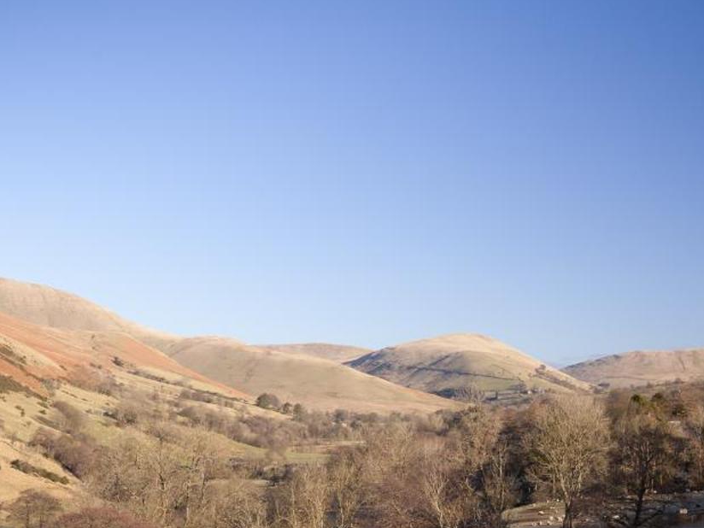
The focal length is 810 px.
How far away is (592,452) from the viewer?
239 ft

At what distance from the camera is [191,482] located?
3006 inches

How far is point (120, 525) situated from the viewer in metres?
45.0

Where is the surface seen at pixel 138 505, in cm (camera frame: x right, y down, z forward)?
(-1775, 2013, 6348)

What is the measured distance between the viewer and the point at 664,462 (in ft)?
186

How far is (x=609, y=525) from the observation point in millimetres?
50245

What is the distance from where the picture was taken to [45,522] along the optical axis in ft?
186

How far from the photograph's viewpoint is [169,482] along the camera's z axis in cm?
7440

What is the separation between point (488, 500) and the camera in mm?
58310

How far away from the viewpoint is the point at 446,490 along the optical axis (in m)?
62.0
